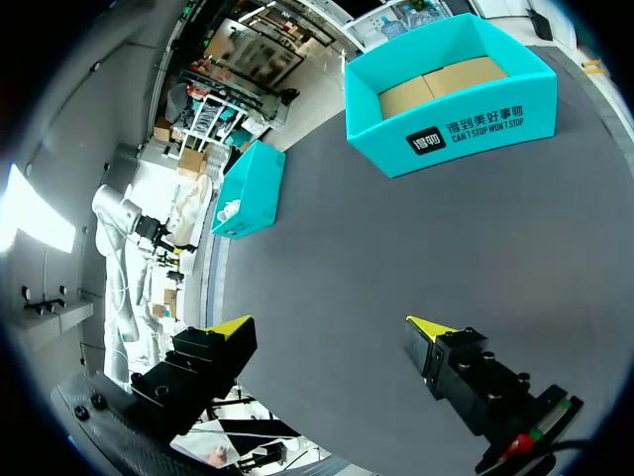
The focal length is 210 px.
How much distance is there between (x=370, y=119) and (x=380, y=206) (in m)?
0.192

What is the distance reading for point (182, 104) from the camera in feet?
6.935

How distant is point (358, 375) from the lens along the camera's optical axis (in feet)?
1.151

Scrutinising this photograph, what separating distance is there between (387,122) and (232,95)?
3.297m

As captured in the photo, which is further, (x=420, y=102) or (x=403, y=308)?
(x=420, y=102)

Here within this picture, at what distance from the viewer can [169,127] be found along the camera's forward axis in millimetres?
2839

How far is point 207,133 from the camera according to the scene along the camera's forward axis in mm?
3073

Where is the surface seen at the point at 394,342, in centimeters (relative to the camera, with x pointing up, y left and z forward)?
(-17.1, -11.1, 32.1)

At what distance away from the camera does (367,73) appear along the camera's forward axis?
1.297ft

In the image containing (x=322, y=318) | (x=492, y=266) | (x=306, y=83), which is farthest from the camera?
(x=306, y=83)

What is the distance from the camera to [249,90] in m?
2.499

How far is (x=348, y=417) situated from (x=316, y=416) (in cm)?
10.8

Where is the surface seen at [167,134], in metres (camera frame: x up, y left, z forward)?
(2.427, 3.598, 3.053)

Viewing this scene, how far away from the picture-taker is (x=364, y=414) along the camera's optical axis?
31.3cm

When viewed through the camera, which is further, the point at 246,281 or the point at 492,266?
the point at 246,281

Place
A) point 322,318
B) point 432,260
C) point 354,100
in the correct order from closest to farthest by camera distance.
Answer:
point 432,260, point 354,100, point 322,318

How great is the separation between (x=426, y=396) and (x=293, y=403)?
0.382 meters

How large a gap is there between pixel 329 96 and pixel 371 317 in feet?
8.900

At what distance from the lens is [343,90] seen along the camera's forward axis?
6.618 feet

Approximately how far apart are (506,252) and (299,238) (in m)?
0.489

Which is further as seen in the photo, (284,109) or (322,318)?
(284,109)

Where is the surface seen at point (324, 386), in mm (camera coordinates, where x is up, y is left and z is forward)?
(-326, 14, 399)

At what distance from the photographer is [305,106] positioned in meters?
2.547
